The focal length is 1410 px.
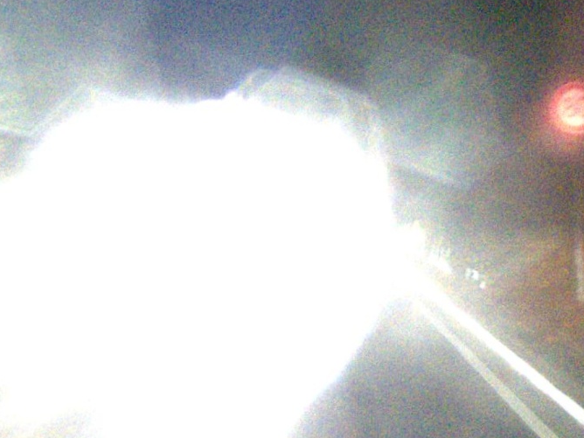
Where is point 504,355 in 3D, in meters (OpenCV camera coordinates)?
(2.09, 1.27, 13.75)

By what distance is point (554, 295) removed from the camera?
710 inches

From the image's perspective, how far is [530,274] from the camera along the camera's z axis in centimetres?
2070

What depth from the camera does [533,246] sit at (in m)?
21.4

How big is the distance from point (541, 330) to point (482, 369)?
2.96 m

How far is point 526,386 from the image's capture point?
10914 mm

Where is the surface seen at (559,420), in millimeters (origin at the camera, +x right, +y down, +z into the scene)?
(1822, 1307, 9547)

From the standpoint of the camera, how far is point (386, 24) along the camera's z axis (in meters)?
47.2

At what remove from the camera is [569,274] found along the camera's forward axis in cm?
1948

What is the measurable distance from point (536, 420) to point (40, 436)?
11.3 ft

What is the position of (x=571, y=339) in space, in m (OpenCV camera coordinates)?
(2.83, 1.17, 14.21)

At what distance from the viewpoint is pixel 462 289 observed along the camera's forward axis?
22.2 meters

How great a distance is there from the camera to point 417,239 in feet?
114

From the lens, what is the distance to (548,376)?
1174 centimetres

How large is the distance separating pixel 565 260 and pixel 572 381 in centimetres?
928
